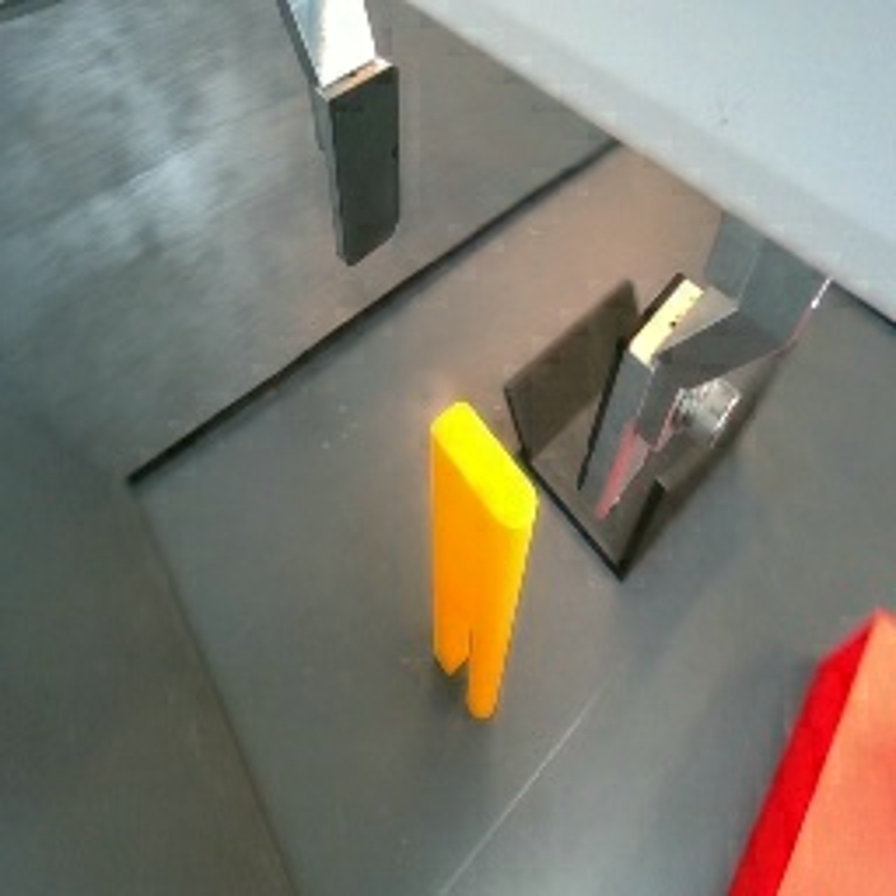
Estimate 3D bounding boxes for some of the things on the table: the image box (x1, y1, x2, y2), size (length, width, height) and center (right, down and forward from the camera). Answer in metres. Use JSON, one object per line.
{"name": "yellow plastic block", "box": [430, 402, 539, 718], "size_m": [0.040, 0.016, 0.152], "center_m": [0.010, 0.050, 0.231]}

